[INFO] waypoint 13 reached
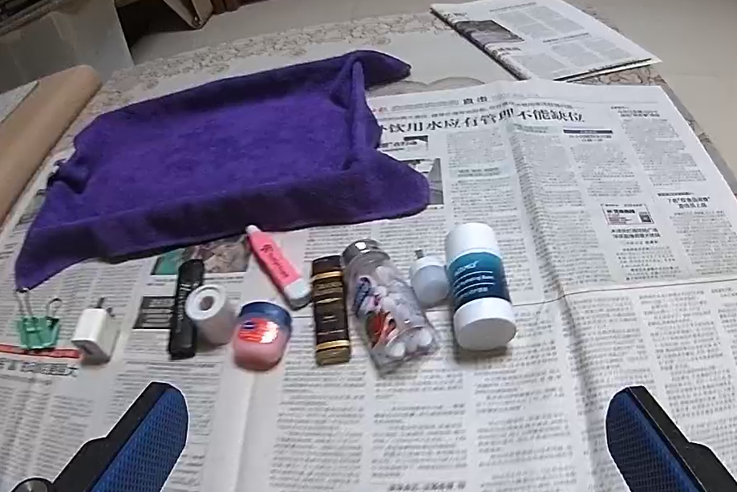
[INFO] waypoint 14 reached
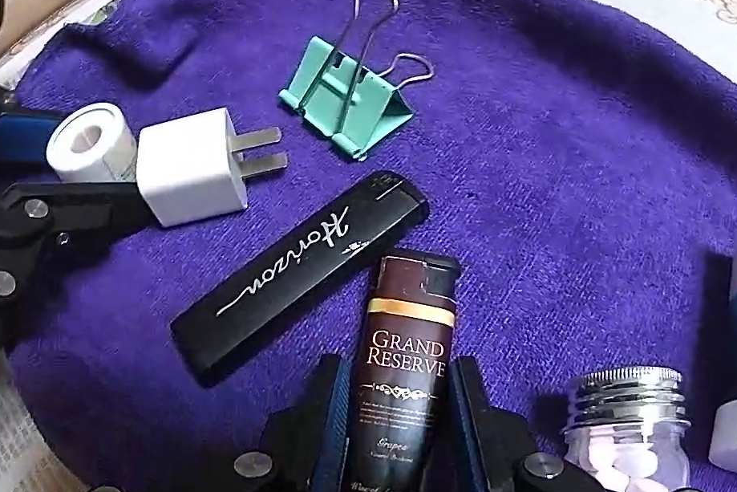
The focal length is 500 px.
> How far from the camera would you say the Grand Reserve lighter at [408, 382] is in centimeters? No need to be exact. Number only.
12
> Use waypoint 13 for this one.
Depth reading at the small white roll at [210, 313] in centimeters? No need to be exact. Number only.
30
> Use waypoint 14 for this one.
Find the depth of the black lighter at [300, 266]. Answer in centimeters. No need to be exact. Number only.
13
